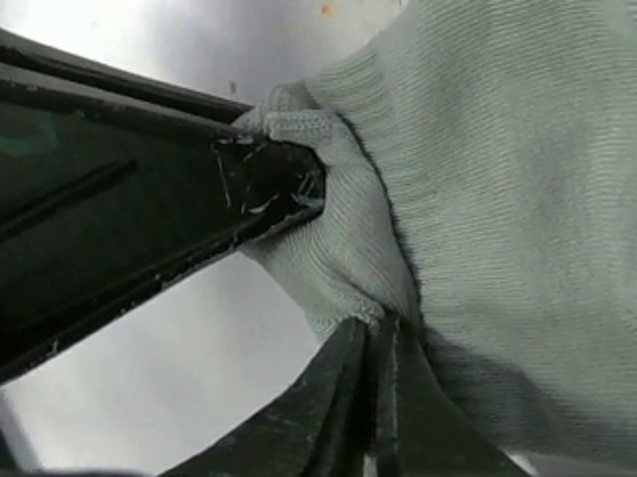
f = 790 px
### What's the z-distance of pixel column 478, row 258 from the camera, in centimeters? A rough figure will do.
Around 13 cm.

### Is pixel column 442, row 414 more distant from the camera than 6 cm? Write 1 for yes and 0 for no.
1

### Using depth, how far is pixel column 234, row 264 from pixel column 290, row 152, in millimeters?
Around 72 mm.

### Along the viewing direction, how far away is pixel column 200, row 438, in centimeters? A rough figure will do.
Around 25 cm.

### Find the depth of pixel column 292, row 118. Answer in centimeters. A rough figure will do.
Around 15 cm.

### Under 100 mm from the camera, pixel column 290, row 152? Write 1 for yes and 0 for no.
0

